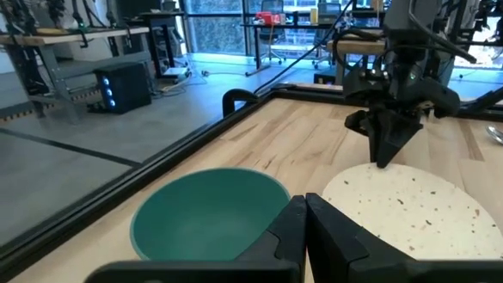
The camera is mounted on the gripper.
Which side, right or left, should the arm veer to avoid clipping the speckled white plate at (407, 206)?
left

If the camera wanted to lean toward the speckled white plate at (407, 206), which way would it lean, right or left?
right

